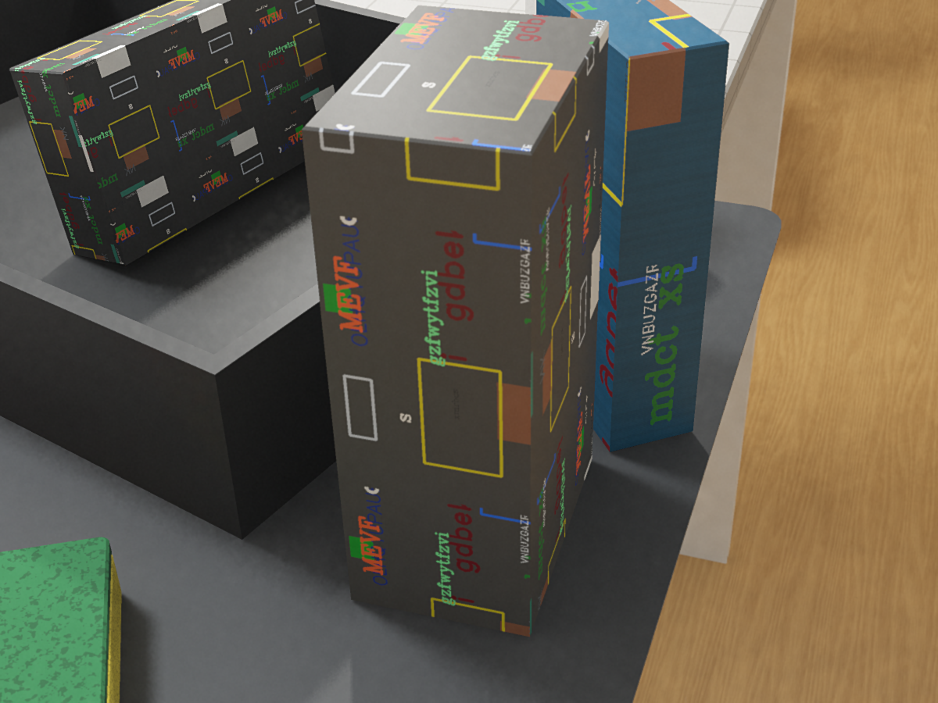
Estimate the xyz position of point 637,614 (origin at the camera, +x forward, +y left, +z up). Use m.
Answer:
(0.445, -0.057, -0.090)

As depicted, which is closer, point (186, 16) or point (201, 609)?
point (201, 609)

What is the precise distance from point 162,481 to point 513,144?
22.6cm

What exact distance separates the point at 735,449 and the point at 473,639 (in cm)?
91.3

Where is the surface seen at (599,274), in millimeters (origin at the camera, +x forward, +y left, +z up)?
(486, -49, 29)

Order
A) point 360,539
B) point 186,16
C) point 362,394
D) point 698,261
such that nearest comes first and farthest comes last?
point 362,394
point 360,539
point 698,261
point 186,16

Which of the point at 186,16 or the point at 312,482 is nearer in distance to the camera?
the point at 312,482

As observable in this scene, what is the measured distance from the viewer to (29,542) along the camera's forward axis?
48.2 centimetres

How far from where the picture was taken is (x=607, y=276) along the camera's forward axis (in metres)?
0.48

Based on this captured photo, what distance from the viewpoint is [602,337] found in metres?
0.50

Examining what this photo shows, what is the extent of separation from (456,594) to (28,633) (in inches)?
5.39

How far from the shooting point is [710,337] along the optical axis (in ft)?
1.91

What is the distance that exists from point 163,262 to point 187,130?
6.7 cm

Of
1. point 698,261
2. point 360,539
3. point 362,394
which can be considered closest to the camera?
point 362,394

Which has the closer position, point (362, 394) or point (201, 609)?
point (362, 394)

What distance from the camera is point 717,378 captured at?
0.56 metres

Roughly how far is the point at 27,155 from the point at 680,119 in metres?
0.44

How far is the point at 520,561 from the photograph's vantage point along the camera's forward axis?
41.8 cm

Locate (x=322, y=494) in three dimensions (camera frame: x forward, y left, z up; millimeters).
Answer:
(500, 56, -55)

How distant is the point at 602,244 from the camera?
477 mm

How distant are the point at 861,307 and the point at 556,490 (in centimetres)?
145.6

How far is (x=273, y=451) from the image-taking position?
479 millimetres

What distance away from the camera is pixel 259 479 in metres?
0.48
